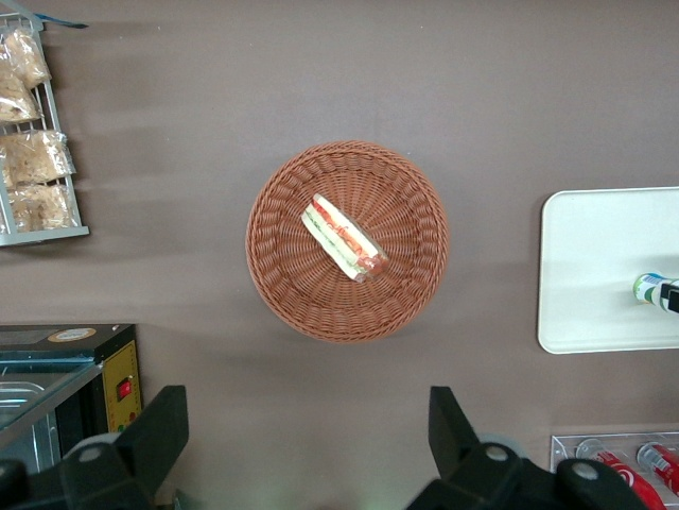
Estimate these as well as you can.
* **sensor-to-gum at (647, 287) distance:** 62.6 centimetres
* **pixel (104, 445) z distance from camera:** 10.2 centimetres
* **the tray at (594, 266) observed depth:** 64.7 centimetres
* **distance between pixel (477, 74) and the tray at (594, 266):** 34.8 centimetres
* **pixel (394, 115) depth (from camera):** 60.6 centimetres
